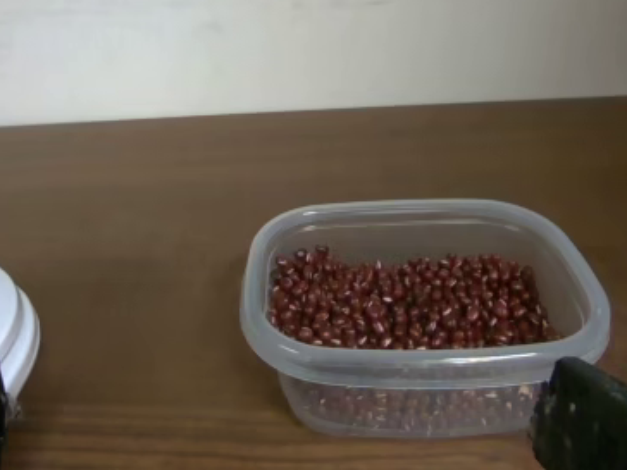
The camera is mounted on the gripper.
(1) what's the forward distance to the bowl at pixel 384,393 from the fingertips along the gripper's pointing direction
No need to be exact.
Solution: It's 100 millimetres.
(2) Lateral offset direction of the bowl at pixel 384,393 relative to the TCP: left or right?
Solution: Going by the photo, right.
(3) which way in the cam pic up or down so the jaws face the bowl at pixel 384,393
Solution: Down, in the image.
